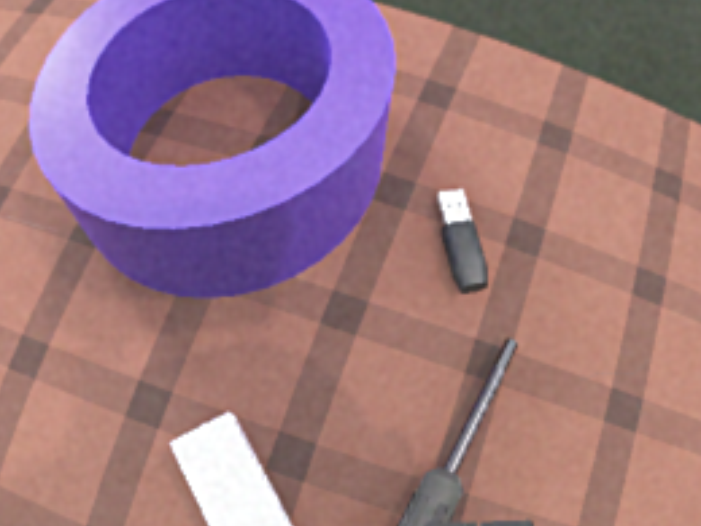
The screwdriver at <443, 481> sits 7 inches from the camera.
The plug at <462, 244> sits 8 inches from the camera.
The block at <241, 505> sits 6 inches from the camera.
The spot at <327, 500> sits 7 inches from the camera.
The spot at <6, 244> sits 9 inches from the camera.
The spot at <427, 106> sits 10 inches from the camera.
